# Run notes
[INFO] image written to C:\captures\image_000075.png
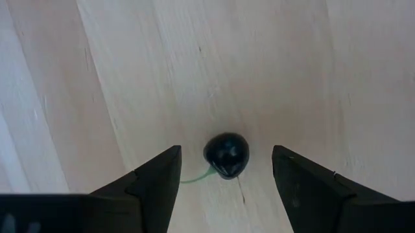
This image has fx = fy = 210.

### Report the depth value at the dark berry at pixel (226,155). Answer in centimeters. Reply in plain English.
From the lens, the dark berry at pixel (226,155) is about 11.0 cm away.

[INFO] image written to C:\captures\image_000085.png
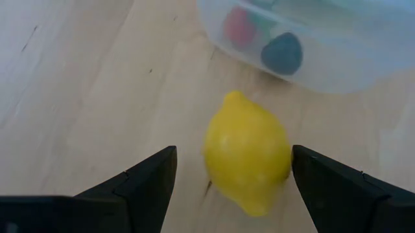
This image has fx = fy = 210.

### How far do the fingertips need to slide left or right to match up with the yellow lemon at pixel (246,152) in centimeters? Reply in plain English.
The side offset from the fingertips to the yellow lemon at pixel (246,152) works out to 0.6 cm right.

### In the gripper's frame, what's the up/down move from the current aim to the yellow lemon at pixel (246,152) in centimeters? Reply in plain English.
The TCP, moving up or down in the tool frame to center on the yellow lemon at pixel (246,152), needs to go 1.0 cm up.

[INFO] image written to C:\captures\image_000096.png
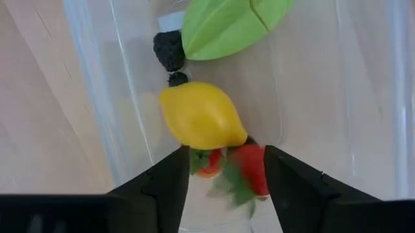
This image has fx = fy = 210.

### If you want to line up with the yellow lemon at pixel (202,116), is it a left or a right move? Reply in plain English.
Aligning the TCP with the yellow lemon at pixel (202,116) requires a shift to the left.

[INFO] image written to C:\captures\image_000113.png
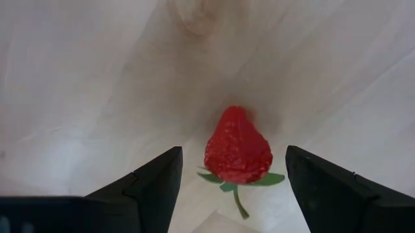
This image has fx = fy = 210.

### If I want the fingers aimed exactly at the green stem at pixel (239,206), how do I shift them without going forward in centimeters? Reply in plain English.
In the plane perpendicular to the gripper's axis, the tool must move to align with the green stem at pixel (239,206) by 1.2 cm right and 5.4 cm down.

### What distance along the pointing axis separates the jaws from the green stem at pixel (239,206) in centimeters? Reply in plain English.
Measured along the approach axis, the fingertips are short of the green stem at pixel (239,206) by 2.2 cm.

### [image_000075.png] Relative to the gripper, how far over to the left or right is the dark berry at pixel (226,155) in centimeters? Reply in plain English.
The left-right offset of the dark berry at pixel (226,155) with respect to the end effector is 0.1 cm left.

